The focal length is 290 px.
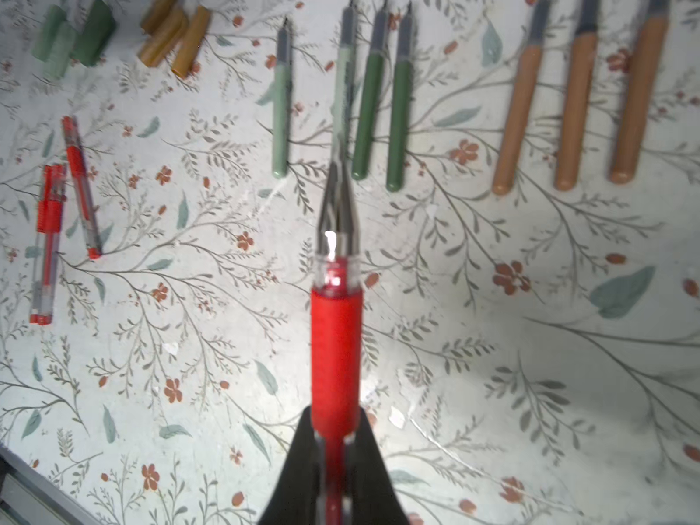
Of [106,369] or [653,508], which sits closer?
[653,508]

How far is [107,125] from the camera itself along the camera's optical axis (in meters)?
0.279

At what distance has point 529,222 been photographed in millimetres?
173

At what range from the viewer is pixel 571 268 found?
0.165 meters

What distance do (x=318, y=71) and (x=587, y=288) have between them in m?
0.220

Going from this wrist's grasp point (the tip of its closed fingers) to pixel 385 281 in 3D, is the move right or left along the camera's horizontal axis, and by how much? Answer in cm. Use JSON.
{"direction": "right", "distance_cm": 2.6}

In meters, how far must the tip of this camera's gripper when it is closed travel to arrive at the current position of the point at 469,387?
0.106

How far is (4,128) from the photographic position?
329 millimetres

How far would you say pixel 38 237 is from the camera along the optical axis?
0.287 metres

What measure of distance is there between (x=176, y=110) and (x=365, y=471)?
0.989ft

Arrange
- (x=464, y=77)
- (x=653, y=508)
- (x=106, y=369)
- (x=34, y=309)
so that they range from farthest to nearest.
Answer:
(x=34, y=309), (x=106, y=369), (x=464, y=77), (x=653, y=508)

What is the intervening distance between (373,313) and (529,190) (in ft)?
0.374

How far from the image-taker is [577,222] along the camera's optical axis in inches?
6.57

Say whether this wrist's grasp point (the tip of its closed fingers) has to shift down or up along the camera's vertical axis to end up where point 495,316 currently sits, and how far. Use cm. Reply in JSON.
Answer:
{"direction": "up", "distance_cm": 2.0}

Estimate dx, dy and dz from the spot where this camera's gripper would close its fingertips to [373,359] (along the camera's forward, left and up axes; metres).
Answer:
(0.092, -0.018, -0.008)

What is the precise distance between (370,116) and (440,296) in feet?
0.394

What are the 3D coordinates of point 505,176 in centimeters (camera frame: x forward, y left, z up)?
(17.2, -8.9, 4.6)

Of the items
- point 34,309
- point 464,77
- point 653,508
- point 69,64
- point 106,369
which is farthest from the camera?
point 69,64

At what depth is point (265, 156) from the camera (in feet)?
0.742

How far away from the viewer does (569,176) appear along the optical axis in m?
0.163

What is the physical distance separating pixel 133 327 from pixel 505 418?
0.923 feet

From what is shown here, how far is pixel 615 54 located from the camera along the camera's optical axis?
0.171 m

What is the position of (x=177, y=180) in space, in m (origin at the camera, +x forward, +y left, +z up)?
(0.247, 0.150, 0.067)

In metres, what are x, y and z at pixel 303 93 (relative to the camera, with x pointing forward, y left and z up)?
(0.224, 0.037, 0.121)

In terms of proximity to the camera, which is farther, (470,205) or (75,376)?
(75,376)

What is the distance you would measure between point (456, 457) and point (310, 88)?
250mm

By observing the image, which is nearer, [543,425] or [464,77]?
[543,425]
